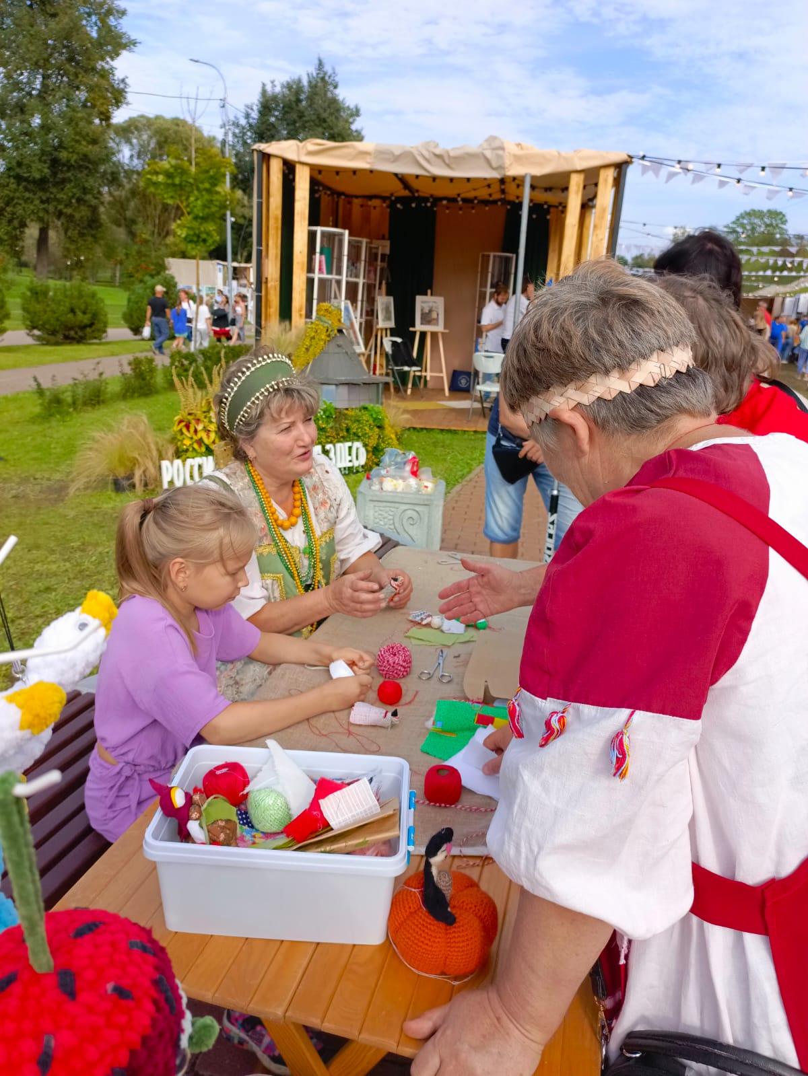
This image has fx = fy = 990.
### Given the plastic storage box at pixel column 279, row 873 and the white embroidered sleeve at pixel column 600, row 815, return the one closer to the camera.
the white embroidered sleeve

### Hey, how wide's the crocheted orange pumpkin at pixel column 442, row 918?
138 mm

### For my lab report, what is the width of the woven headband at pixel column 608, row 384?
29 mm

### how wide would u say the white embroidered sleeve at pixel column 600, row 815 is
270 mm

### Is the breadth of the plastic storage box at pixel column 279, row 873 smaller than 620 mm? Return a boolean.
true

